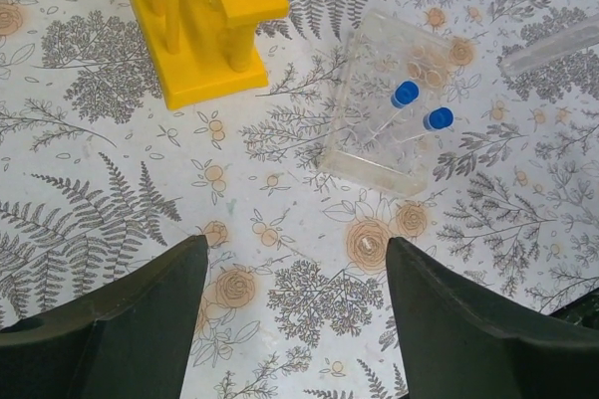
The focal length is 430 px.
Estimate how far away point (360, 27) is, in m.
0.370
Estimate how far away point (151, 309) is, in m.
0.096
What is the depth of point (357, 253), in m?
0.322
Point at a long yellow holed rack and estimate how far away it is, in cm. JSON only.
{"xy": [200, 8], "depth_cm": 32.3}
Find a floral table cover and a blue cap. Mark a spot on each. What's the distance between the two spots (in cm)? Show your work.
Floral table cover: pixel (51, 178), depth ≈ 28.0 cm
Blue cap: pixel (406, 94), depth ≈ 26.4 cm
Offset in the image plane ≈ 23.5 cm
Depth offset = 28.0 − 26.4 = 1.6 cm
Total distance = √(offset in the image plane² + depth offset²) = √(23.5² + 1.6²) = 23.6 cm
